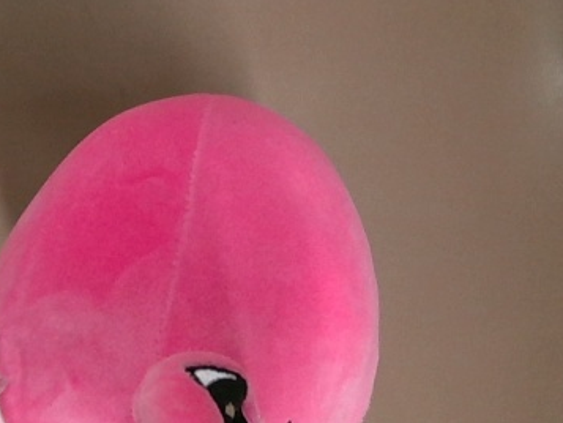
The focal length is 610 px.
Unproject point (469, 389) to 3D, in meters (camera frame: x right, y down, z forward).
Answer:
(0.141, 0.135, 0.465)

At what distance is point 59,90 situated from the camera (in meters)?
0.378

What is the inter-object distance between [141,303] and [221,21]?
0.851 ft

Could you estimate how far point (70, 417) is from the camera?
17.1cm

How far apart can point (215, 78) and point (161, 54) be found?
0.037 metres

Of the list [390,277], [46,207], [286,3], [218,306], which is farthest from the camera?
[390,277]

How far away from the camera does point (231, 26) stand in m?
0.395

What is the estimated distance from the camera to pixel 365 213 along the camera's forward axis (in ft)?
1.411

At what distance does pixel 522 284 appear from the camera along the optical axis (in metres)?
0.462

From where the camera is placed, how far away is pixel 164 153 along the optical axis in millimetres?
212

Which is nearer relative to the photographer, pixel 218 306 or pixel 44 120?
pixel 218 306

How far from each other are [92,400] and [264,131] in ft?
0.368

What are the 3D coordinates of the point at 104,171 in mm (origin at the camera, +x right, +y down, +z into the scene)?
(-61, -14, 209)

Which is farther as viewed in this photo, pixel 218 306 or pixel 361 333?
pixel 361 333

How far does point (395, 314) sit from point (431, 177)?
101 millimetres

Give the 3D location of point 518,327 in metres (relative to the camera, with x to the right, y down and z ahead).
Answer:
(0.177, 0.087, 0.466)

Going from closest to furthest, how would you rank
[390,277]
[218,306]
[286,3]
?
[218,306] < [286,3] < [390,277]

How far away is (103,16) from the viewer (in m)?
0.378

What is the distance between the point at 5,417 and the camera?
0.581 ft

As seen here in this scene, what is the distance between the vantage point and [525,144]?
1.466ft

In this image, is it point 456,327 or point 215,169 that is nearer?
point 215,169

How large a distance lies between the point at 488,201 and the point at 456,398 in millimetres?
150

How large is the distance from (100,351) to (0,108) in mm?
255
